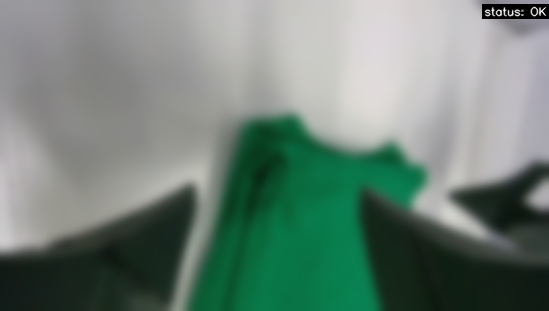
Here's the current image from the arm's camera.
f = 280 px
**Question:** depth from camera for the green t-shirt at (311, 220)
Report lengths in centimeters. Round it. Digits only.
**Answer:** 24

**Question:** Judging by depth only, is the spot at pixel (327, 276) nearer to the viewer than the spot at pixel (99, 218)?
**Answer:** No

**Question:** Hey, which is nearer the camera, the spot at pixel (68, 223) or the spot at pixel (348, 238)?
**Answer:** spot at pixel (68, 223)

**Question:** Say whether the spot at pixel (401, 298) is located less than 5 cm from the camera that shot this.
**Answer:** No

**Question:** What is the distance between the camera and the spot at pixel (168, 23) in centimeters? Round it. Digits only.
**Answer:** 16

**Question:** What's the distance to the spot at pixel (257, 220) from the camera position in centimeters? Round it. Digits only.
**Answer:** 20

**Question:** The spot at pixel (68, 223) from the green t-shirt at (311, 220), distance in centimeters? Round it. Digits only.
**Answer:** 17

